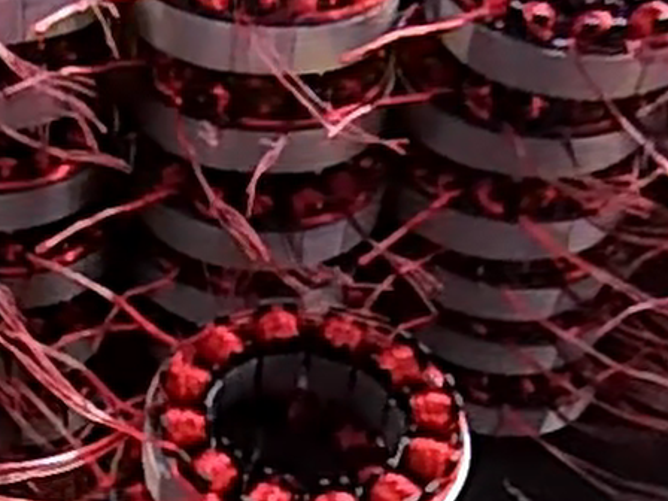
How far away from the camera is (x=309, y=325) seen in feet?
1.163

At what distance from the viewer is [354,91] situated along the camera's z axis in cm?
39.2

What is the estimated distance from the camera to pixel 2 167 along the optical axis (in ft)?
1.248

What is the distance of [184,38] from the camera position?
36.9 centimetres

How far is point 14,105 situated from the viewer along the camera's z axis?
35.7 centimetres

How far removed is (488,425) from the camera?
0.480 meters

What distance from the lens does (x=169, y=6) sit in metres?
0.364
